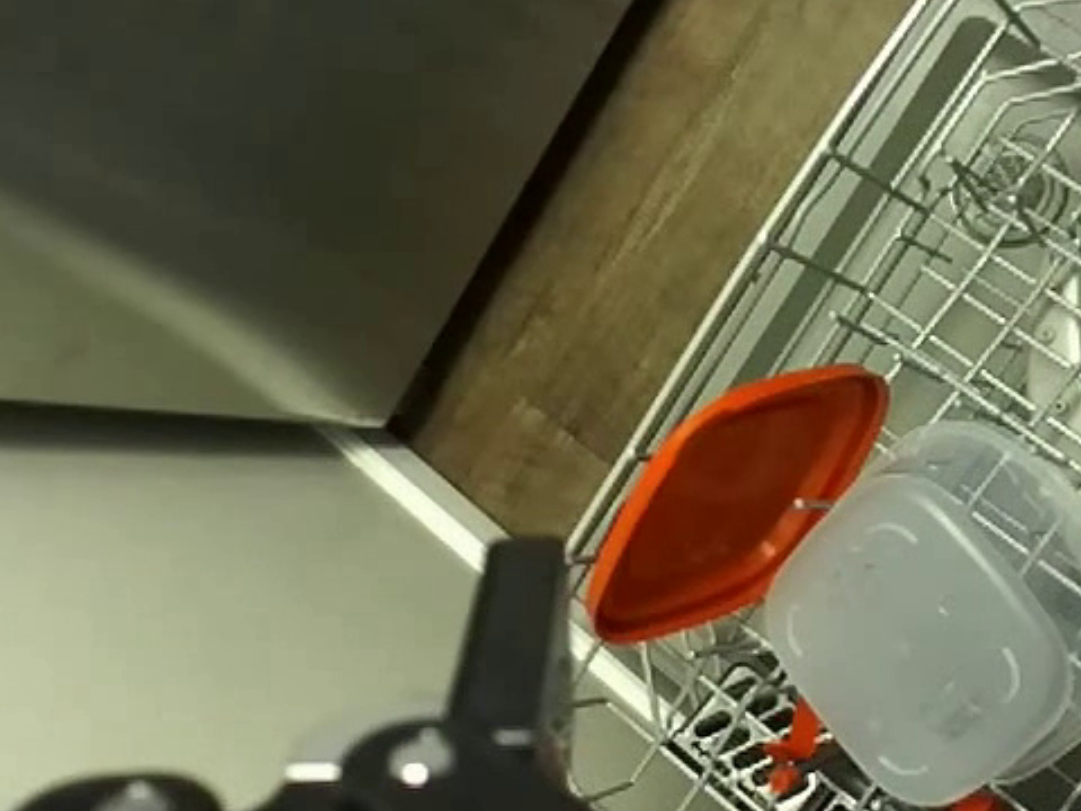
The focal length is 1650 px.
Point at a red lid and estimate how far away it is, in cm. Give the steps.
Pixel: (737, 505)
Opposite edges: (614, 644), (833, 366)
Apparent size = √((833 − 614)² + (644 − 366)²) = 354 px
Actual size ≈ 17.6 cm
Distance = focal length × actual size / apparent size = 1650 × 17.6 / 354 = 82.0 cm
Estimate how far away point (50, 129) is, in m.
0.983
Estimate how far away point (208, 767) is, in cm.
93.1
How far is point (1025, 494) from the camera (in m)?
0.750
